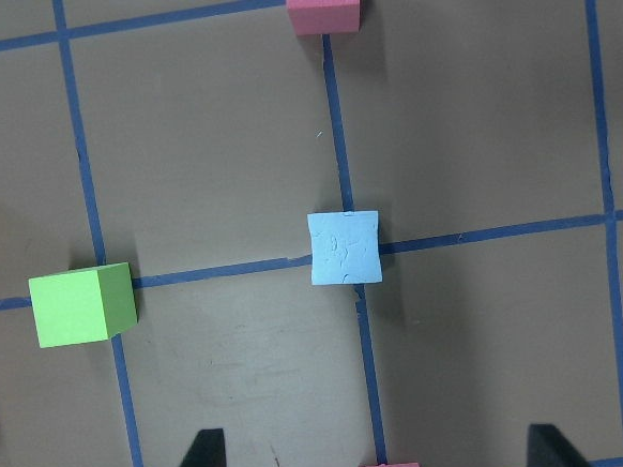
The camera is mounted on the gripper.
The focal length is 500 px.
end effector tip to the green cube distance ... 14 inches.
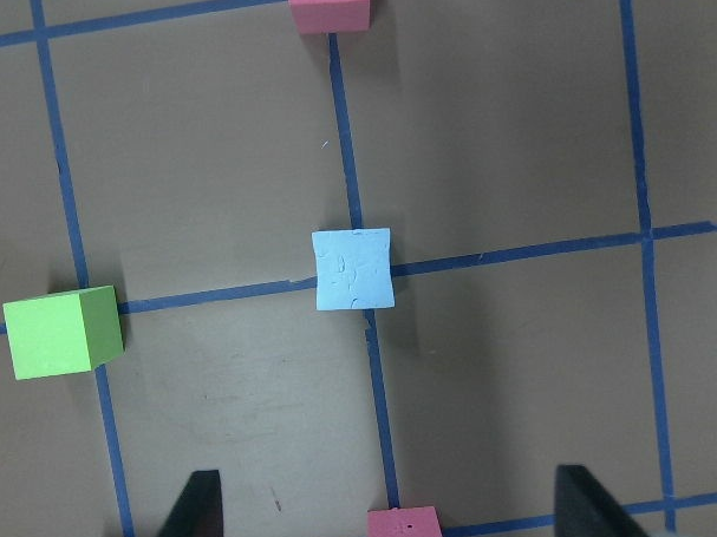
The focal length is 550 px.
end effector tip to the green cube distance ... 14 inches.
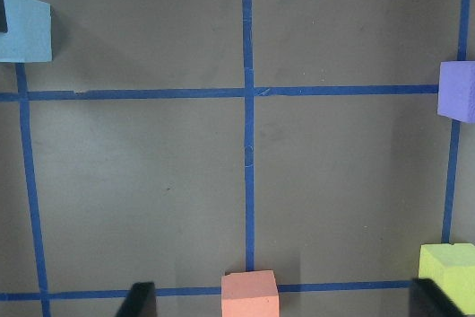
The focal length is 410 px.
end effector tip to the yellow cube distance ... 14 inches.
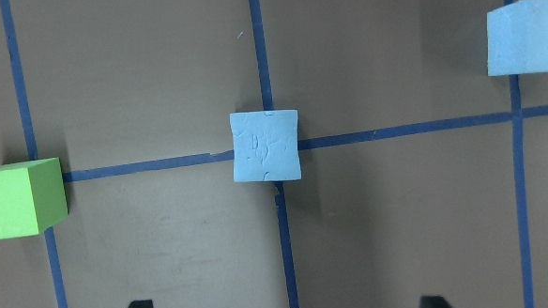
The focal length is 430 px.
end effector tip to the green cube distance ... 13 inches.
